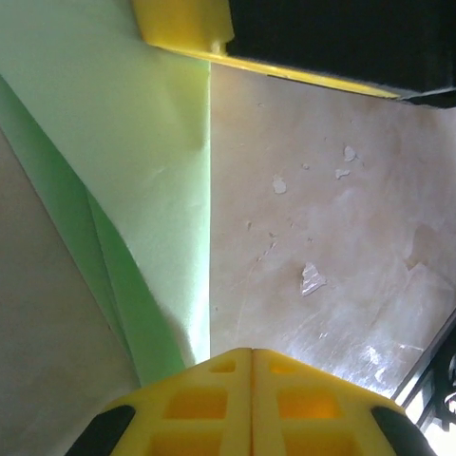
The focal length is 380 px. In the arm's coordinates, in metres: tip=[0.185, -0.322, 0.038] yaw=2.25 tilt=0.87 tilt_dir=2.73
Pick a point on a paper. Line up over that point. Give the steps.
Paper: pixel (117, 104)
Where the gripper would land: (191, 340)
Error right in the image ≈ -0.022 m
Error up in the image ≈ 0.065 m
Image right, in the arm's axes = (cos(yaw), sin(yaw)) = (cos(2.25), sin(2.25)) = (-0.628, 0.778)
Image up, in the arm's axes = (-sin(yaw), cos(yaw)) = (-0.778, -0.628)
Move = error right × image right + error up × image up = -0.022 × (-0.628, 0.778) + 0.065 × (-0.778, -0.628) = (-0.037, -0.058) m
Goal = tip + move = (0.185, -0.322) + (-0.037, -0.058) = (0.148, -0.380) m
Distance to move = √((-0.037)² + (-0.058)²) = 0.069 m
Lined up before the move (within 0.02 m)? 0.069 ≥ 0.02, so no
